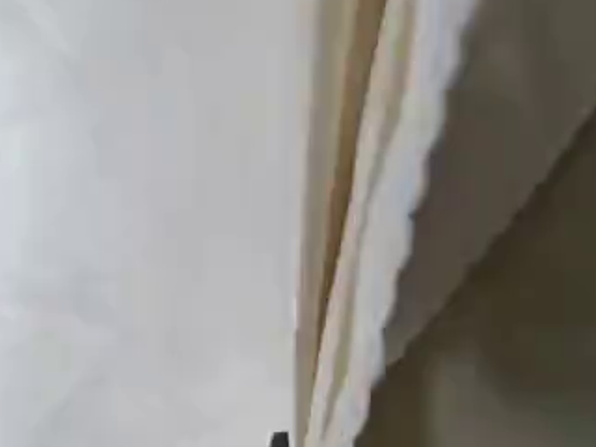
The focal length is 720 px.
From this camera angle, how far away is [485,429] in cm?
16.6

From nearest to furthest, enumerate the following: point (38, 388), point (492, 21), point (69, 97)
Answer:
point (492, 21), point (69, 97), point (38, 388)

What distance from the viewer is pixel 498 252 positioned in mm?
159

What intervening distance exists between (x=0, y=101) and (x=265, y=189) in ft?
0.673

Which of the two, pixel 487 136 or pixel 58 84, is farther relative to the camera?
pixel 58 84

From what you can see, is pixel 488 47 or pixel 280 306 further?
pixel 280 306

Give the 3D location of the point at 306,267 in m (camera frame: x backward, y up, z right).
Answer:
(-0.210, -0.013, 0.003)

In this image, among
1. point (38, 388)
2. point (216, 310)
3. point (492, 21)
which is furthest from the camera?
point (38, 388)

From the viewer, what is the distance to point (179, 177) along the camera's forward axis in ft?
0.845

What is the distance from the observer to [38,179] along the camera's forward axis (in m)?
0.347

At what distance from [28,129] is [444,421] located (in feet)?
0.833

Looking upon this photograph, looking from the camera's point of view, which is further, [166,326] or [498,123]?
[166,326]

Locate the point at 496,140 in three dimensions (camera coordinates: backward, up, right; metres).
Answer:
(-0.150, 0.018, 0.042)

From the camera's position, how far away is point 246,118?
0.226m

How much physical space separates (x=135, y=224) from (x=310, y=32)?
0.120m

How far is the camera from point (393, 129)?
5.75 inches

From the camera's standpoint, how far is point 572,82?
0.462 ft

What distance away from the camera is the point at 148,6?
0.262 m

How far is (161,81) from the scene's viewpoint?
0.261m

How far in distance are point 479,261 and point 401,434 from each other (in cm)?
5.3

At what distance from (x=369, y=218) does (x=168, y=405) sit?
166 millimetres

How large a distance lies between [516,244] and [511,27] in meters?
0.047

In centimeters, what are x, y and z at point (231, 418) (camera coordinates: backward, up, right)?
(-24.7, -6.6, -2.2)
